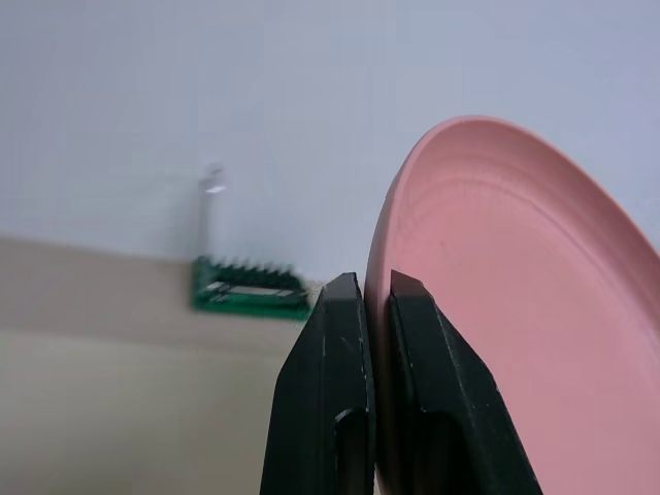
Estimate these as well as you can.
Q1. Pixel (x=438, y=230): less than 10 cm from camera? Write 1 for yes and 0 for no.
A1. 0

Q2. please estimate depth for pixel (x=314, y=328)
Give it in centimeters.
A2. 7.2 cm

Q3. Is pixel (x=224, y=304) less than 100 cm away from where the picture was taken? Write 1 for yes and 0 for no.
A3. 1

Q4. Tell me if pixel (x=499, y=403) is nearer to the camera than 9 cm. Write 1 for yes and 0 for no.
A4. 1

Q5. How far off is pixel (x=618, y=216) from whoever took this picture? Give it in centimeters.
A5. 20.1 cm

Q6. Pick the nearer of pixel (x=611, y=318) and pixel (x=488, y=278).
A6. Pixel (x=488, y=278)

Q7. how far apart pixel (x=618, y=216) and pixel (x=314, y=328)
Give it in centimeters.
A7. 19.8 cm

